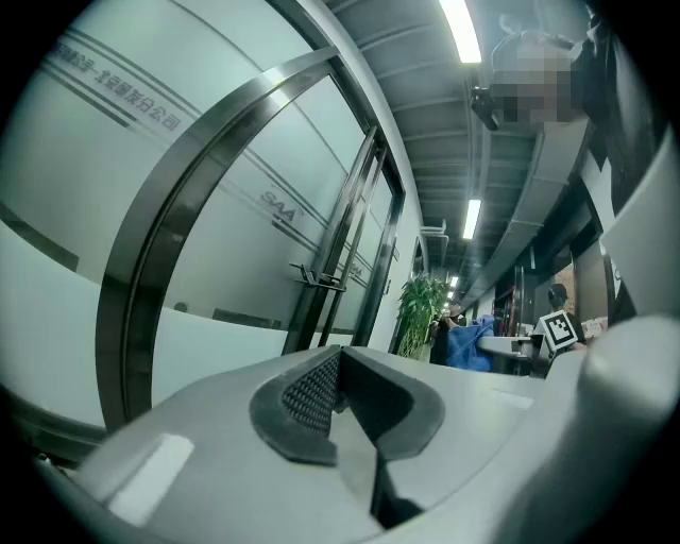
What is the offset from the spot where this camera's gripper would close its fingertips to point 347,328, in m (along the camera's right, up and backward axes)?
(0.071, -0.451, -1.215)

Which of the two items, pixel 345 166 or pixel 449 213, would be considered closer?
pixel 345 166

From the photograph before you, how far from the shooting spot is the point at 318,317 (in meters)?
0.97

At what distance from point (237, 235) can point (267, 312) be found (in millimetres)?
370

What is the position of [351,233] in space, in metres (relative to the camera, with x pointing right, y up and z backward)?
(0.091, 0.270, -1.152)

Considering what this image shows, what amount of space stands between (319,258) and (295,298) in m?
0.24

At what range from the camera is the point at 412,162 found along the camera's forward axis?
6.881 feet

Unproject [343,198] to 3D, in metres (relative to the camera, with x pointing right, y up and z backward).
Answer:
(0.031, 0.453, -0.958)

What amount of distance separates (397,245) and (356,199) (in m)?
1.01

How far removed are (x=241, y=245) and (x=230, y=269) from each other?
101mm

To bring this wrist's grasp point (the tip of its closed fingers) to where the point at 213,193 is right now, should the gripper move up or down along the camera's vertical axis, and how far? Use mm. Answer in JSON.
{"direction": "up", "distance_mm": 321}

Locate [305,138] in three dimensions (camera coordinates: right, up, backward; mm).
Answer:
(-177, 702, -707)

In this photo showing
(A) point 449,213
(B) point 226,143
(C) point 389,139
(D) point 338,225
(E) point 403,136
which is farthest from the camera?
(A) point 449,213

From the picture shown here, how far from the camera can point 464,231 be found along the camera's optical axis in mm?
2642

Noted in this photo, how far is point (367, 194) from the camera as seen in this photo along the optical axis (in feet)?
4.15

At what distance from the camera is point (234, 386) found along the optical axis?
55 mm

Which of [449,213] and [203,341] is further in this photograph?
[449,213]

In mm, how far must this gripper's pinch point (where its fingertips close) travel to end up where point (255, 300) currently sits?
654

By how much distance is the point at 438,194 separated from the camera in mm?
2467

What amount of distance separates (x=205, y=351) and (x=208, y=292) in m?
0.23

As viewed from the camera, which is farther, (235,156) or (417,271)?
(417,271)

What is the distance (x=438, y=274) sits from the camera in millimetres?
4221

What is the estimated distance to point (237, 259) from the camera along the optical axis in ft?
1.85

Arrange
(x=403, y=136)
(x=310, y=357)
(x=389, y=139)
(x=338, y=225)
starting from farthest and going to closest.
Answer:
1. (x=403, y=136)
2. (x=389, y=139)
3. (x=338, y=225)
4. (x=310, y=357)

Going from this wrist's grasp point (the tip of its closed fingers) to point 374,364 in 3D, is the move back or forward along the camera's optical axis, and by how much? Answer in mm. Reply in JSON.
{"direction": "back", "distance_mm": 30}

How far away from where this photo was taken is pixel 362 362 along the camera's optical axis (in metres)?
0.08

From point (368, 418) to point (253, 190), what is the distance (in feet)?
2.41
